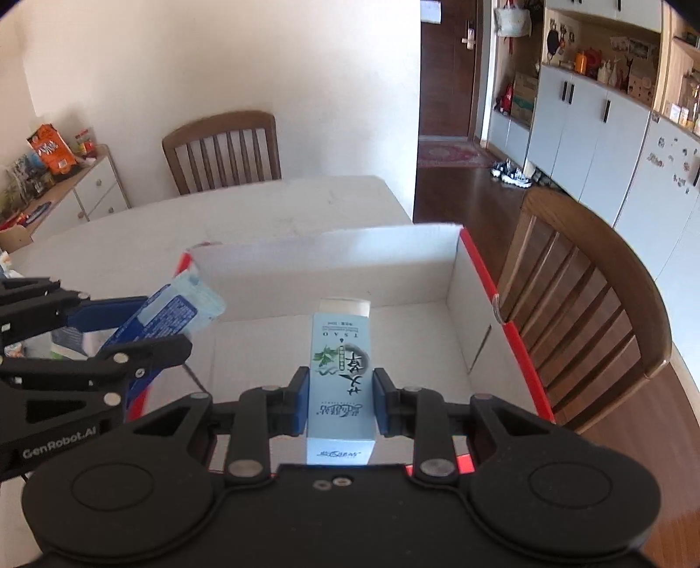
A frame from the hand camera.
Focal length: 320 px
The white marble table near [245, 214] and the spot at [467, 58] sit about 282.7 cm from each other.
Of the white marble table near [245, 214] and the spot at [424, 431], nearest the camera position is the spot at [424, 431].
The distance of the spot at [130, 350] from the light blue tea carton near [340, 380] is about 9.9 cm.
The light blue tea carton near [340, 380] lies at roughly 13.1 cm from the camera.
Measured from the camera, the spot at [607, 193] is 132.1 cm away.
